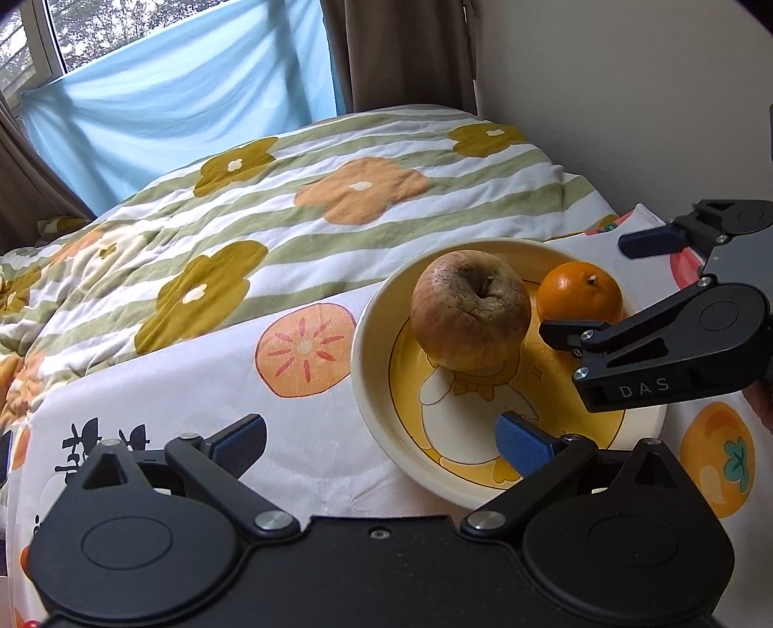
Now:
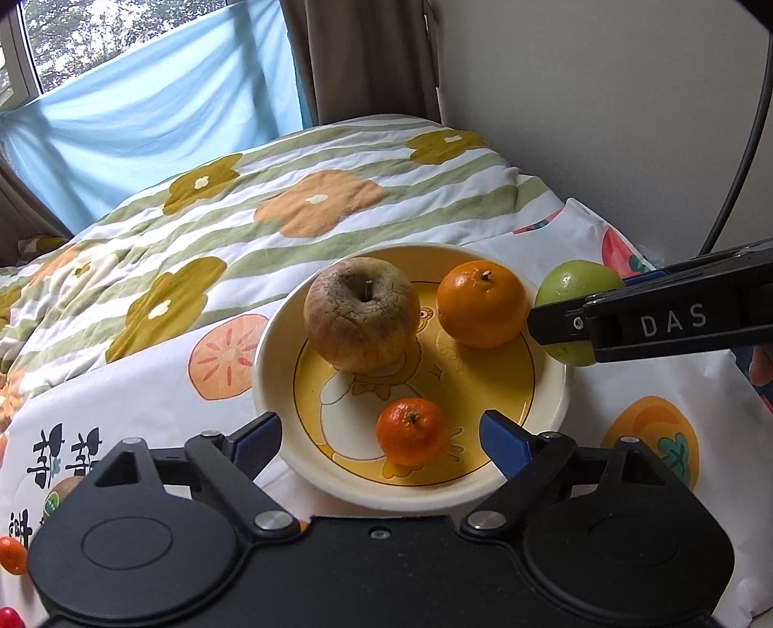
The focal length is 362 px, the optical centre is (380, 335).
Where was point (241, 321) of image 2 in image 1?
[315, 311]
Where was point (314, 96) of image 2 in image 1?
[350, 83]
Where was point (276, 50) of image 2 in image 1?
[310, 35]
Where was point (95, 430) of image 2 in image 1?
[141, 428]
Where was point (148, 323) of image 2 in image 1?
[182, 308]
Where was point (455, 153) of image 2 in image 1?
[499, 147]
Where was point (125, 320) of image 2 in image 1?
[155, 304]
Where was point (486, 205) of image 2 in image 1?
[534, 202]
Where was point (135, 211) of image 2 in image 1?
[164, 192]
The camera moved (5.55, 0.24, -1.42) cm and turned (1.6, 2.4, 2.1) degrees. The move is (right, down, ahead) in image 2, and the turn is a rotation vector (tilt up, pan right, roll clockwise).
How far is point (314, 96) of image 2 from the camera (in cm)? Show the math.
Match in image 1: (350, 83)
Lens distortion: too large to triangulate
Depth by eye ≈ 113.5 cm
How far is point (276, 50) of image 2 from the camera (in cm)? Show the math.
Match in image 1: (310, 35)
Lens distortion: too large to triangulate
Depth by eye ≈ 102.7 cm
